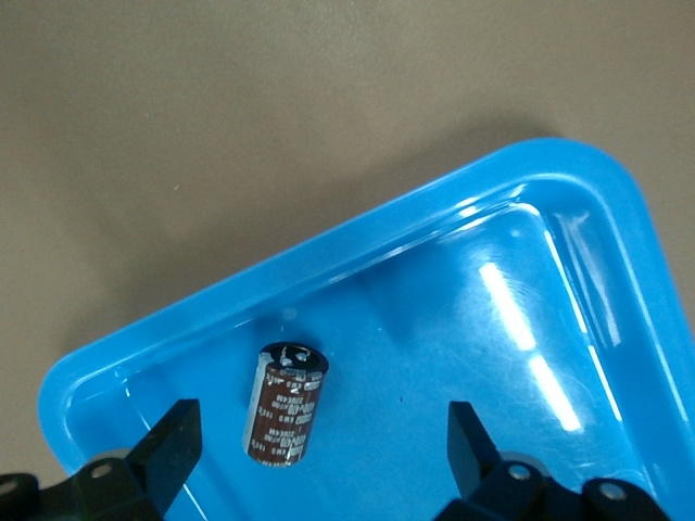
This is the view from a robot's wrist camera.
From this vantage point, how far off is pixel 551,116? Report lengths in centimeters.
16.6

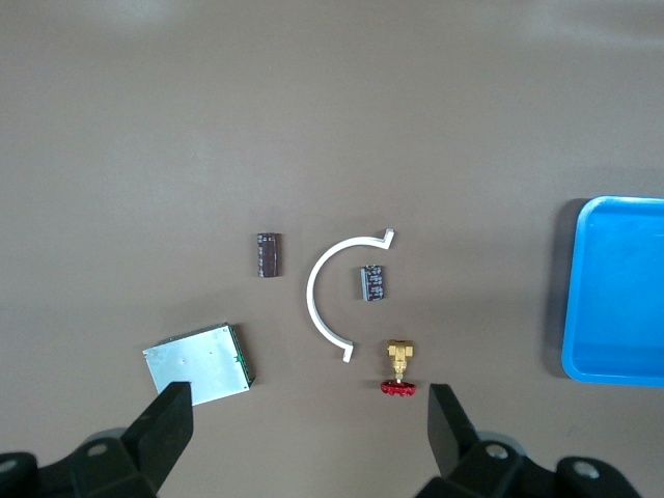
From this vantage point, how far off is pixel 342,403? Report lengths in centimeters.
60.7

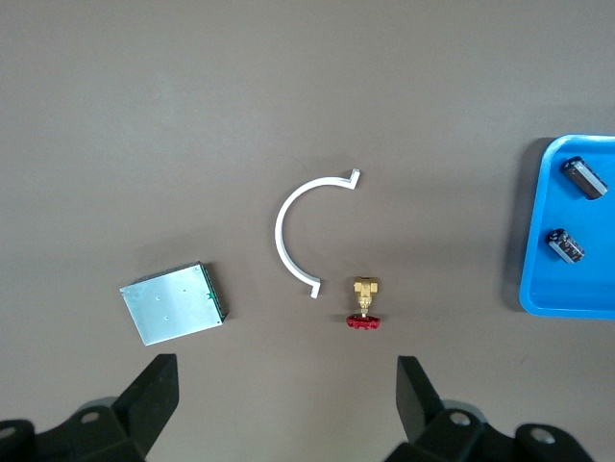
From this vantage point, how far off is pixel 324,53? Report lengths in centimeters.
51.2

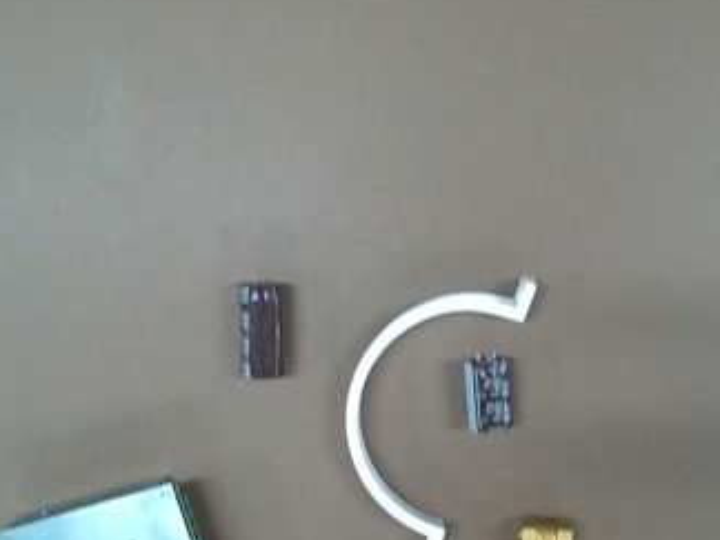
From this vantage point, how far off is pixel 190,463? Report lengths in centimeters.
59.0

